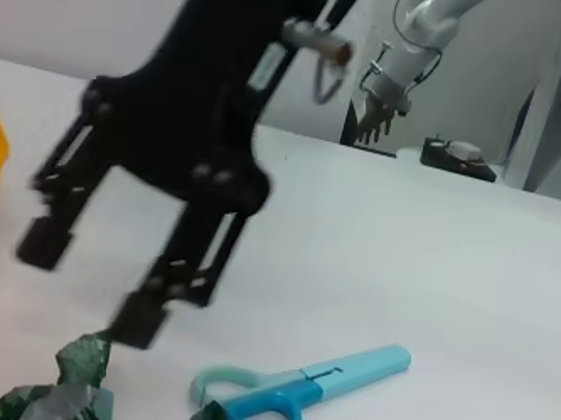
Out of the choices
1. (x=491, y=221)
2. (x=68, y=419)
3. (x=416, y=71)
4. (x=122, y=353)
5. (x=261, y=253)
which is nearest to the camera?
(x=68, y=419)

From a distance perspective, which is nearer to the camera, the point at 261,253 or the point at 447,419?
the point at 447,419

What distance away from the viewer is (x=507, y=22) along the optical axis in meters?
2.426

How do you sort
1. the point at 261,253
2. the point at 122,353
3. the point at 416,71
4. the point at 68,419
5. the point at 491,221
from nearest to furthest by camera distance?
1. the point at 68,419
2. the point at 122,353
3. the point at 261,253
4. the point at 491,221
5. the point at 416,71

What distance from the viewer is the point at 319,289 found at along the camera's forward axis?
565mm

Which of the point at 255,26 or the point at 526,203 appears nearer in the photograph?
the point at 255,26

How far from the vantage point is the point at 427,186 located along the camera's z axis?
0.750 metres

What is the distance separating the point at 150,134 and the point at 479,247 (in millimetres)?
329

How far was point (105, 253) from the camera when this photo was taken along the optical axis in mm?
548

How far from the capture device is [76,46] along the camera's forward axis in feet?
2.657

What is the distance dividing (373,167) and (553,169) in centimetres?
139.5

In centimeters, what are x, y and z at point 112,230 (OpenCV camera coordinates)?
(-9.4, 1.1, 57.4)

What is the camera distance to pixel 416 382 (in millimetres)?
503

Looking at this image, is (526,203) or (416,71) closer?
(526,203)

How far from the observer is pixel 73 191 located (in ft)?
1.345

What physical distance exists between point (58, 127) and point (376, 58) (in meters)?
1.514

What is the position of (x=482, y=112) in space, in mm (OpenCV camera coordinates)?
(496, -240, 2512)

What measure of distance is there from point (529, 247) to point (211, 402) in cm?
33.9

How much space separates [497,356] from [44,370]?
0.236m

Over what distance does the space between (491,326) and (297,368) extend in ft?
0.451

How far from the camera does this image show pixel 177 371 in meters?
0.464

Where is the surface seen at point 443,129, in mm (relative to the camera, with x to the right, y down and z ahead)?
(405, -201, 2540)

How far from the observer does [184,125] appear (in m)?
0.395
